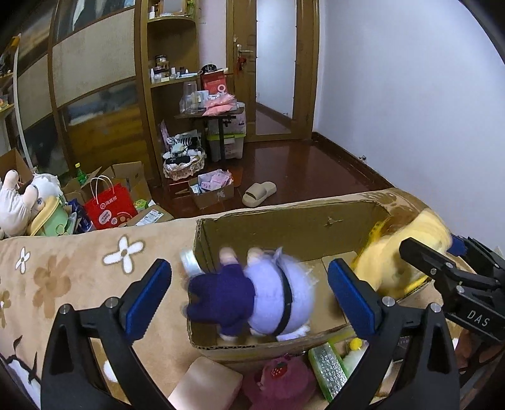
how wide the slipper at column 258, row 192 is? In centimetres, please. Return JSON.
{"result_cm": 10.8}
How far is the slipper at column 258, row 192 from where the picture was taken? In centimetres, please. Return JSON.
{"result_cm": 107.8}
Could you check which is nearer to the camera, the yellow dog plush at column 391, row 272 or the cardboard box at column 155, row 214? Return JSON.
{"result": "yellow dog plush"}
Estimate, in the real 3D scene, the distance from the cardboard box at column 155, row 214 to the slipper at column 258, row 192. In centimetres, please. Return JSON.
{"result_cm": 56.3}
